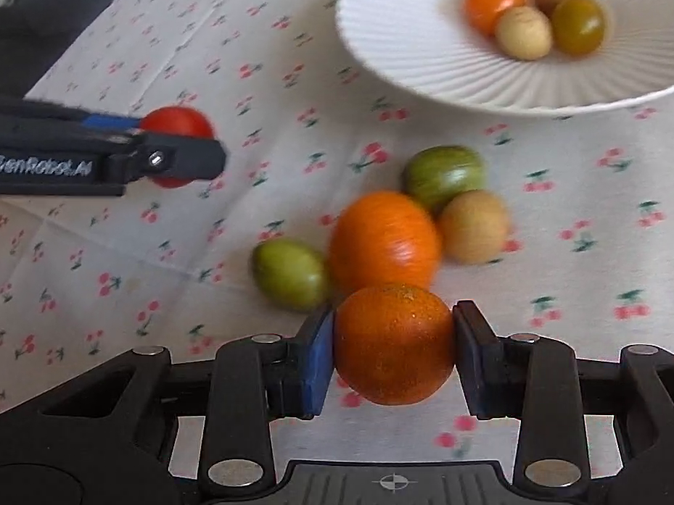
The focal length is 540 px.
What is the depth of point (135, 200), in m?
0.286
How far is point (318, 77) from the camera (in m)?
0.305
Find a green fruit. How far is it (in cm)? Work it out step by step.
Position in the image: (287, 271)
Edges: (289, 238), (289, 309)
Span in the image = 309 − 238 = 71 px
True span ≈ 2.7 cm
Distance = focal length × true span / span in the image = 540 × 2.7 / 71 = 20.5 cm
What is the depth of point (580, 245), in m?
0.196
